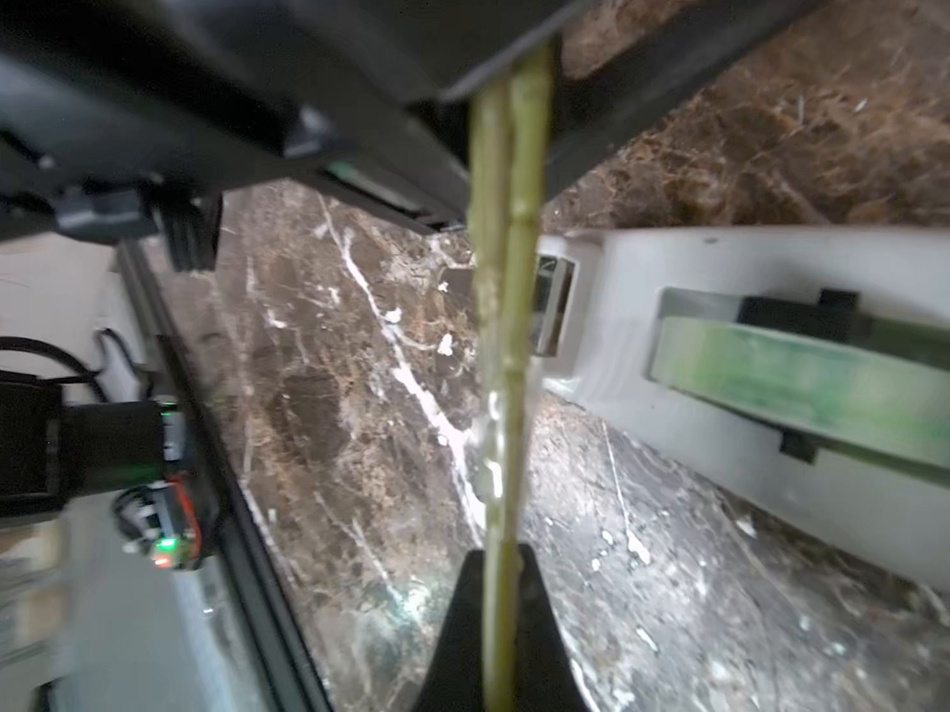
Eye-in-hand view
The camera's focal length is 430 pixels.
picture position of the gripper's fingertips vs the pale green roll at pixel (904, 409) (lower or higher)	lower
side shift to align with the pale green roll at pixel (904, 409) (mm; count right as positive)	65
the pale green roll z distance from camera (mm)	69
